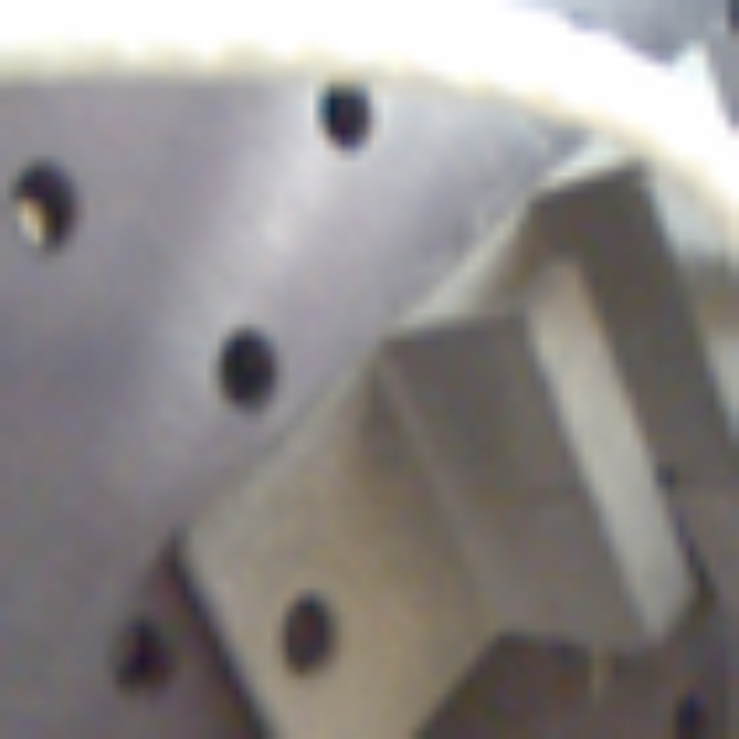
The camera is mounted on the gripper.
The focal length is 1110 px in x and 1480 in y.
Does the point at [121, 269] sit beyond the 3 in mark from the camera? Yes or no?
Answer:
yes
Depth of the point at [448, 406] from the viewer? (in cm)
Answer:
approximately 11.3 cm
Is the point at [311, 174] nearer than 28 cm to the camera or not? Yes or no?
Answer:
yes
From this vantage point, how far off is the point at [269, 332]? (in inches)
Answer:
approximately 4.6 in
